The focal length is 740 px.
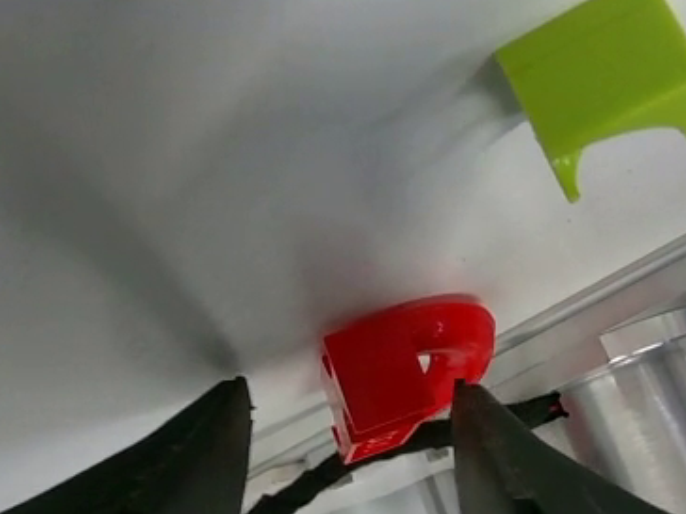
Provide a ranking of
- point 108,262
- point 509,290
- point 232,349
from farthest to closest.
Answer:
point 509,290, point 232,349, point 108,262

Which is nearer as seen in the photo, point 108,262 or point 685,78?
point 685,78

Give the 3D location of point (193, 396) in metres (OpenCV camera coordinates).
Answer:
(-0.031, 0.029, 0.153)

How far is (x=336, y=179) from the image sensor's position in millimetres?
86

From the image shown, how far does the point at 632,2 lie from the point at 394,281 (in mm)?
67

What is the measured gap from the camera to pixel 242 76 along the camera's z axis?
2.50 inches

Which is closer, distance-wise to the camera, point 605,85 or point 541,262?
point 605,85

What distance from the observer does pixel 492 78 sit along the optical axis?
0.077 metres

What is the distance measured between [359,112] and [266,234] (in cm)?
2.5

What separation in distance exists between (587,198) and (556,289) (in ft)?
0.188

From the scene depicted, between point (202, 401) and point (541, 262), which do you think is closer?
point (202, 401)

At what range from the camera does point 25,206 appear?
7.0 centimetres

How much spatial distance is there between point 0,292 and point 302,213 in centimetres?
3.5

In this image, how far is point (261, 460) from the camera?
253 millimetres

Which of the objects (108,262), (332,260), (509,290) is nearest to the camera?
(108,262)

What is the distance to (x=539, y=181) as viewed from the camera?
0.352 feet

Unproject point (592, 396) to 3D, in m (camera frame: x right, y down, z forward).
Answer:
(0.071, 0.040, 0.204)

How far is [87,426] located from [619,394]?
5.50 inches

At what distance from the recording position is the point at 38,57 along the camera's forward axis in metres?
0.054

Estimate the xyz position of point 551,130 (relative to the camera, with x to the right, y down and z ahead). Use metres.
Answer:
(0.020, -0.012, 0.070)

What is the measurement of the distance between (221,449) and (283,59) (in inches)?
2.94

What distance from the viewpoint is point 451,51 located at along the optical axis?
0.230 ft

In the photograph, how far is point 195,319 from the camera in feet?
0.365
